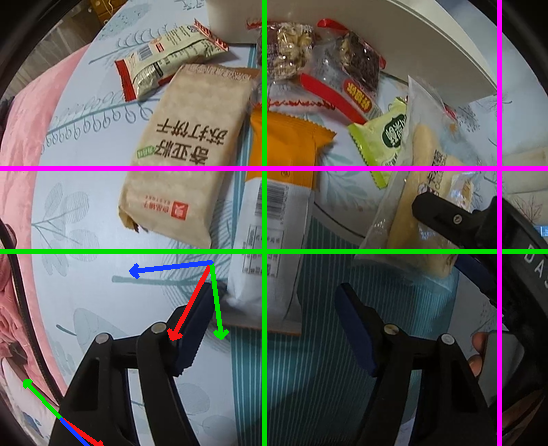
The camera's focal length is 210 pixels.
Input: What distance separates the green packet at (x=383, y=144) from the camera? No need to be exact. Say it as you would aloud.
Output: five inches
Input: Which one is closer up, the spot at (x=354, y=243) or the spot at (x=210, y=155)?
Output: the spot at (x=210, y=155)
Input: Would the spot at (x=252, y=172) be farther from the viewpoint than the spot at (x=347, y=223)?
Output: no
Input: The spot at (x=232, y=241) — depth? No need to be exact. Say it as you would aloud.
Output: five inches
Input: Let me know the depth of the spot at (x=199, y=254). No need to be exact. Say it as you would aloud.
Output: five inches
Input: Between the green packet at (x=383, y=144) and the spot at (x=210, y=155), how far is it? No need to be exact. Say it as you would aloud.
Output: four inches
